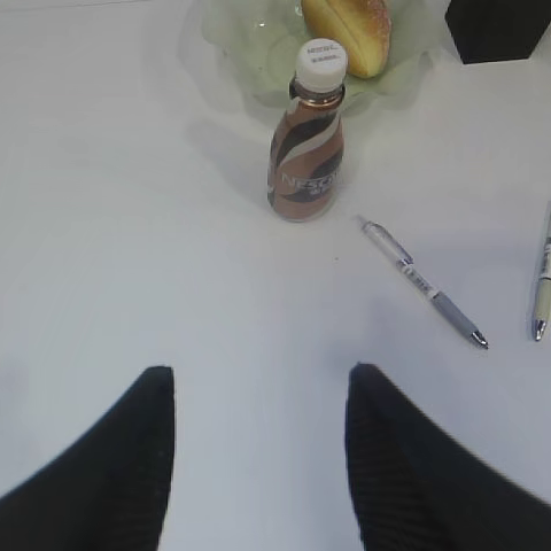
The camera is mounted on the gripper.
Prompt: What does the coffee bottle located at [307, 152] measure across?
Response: Maybe 4.5 cm.

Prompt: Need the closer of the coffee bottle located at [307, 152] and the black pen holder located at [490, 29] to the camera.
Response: The coffee bottle is closer to the camera.

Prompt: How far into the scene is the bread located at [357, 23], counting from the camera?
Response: That's 52.0 cm.

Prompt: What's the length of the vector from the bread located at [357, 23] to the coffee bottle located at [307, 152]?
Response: Somewhere around 18.9 cm.

